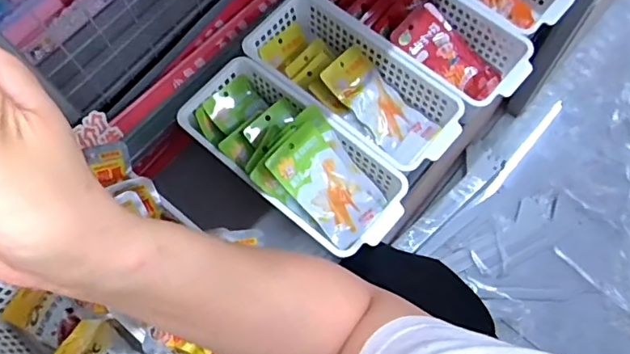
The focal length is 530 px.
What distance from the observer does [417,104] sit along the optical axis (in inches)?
29.12

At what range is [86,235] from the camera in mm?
197

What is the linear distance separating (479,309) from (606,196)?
19.08 inches

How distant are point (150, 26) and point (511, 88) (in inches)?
20.26

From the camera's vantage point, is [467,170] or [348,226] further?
[467,170]

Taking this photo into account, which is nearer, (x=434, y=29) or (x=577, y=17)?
(x=434, y=29)

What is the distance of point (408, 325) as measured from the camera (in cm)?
32.1

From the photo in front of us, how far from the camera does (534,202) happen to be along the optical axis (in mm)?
1002

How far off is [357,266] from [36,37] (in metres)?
0.587

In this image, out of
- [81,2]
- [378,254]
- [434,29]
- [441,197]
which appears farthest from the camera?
[441,197]

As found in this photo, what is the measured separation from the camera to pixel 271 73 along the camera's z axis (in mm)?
703

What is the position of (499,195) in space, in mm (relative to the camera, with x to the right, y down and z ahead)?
(362, 36, 1022)

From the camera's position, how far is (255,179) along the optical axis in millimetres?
630

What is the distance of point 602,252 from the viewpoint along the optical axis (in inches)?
38.17

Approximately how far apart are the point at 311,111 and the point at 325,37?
0.170 meters

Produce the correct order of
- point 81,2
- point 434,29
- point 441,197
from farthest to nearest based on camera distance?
point 441,197
point 81,2
point 434,29

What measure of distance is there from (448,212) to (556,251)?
219 millimetres

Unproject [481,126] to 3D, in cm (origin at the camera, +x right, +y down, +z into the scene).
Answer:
(31.9, -9.6, 99.8)

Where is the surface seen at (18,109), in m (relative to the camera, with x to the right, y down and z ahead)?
(-0.100, -0.023, 0.179)

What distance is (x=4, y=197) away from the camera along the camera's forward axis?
0.577 ft

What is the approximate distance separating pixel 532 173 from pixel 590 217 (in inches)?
5.29

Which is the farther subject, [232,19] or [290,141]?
[232,19]

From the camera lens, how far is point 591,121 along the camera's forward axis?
1.066 meters
